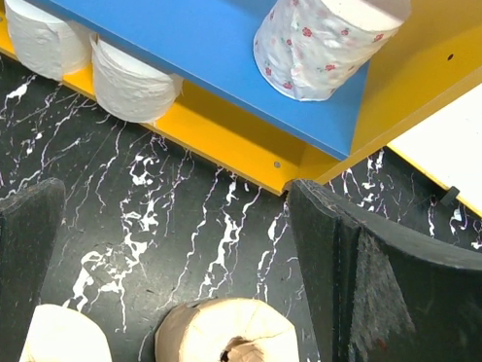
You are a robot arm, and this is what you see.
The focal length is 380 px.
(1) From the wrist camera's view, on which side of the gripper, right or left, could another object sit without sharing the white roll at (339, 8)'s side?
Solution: left
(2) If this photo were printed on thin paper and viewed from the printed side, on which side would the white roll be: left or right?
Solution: right
